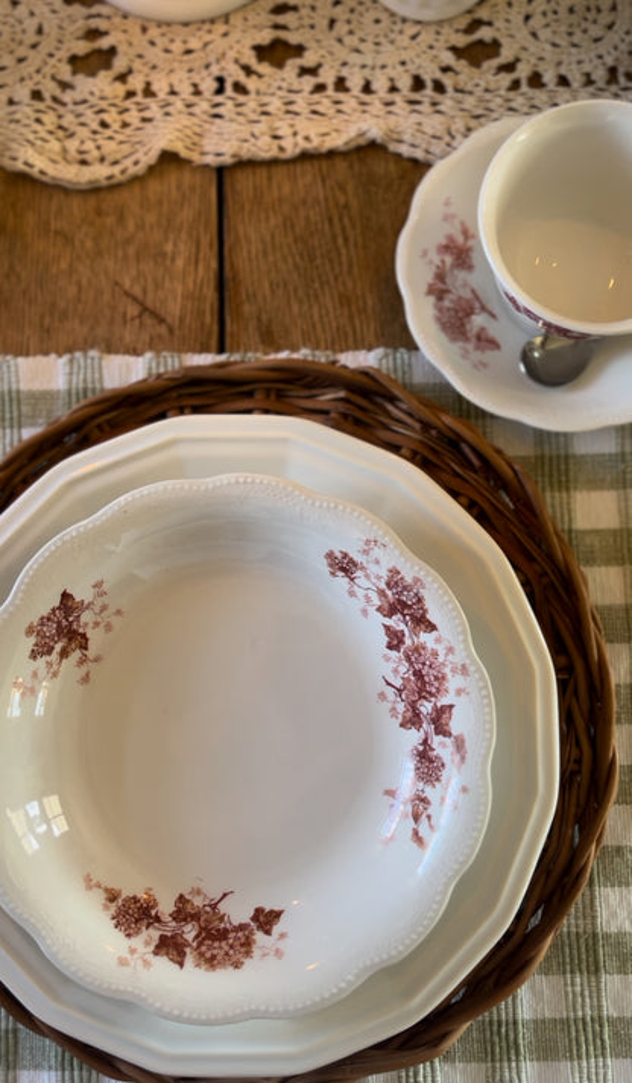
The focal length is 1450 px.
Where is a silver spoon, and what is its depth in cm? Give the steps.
Position in the image: (556, 359)
Endpoints: (520, 365), (593, 353)
Span in the image = √((593 - 520)² + (365 - 353)²) = 74 px
Actual span ≈ 3.0 cm
Depth = focal length × actual span / span in the image = 1450 × 3.0 / 74 = 58.8 cm
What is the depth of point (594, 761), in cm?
56.6
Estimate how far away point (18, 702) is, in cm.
54.7
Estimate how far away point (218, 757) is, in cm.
57.1
